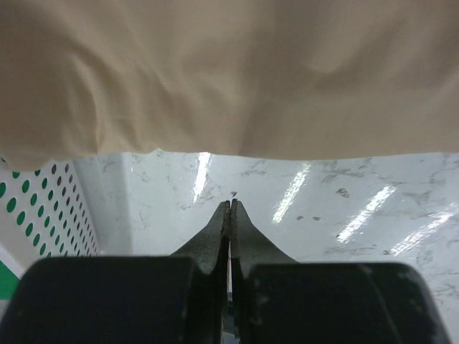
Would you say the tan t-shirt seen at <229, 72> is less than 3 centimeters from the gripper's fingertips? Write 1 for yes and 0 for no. 0
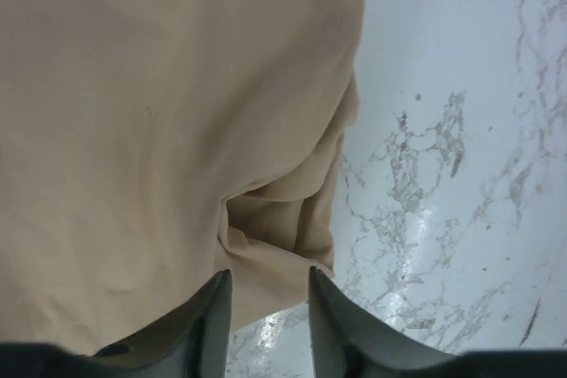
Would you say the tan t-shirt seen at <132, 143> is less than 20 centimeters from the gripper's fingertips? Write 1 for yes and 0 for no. 1
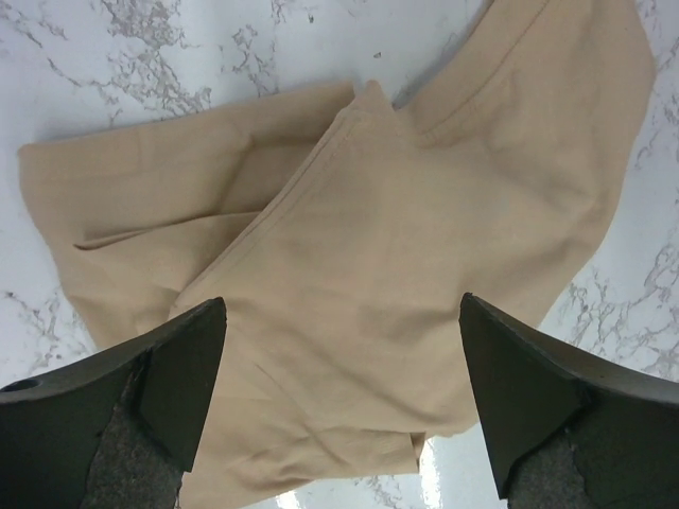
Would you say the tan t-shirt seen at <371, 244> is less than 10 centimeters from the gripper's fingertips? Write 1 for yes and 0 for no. 1
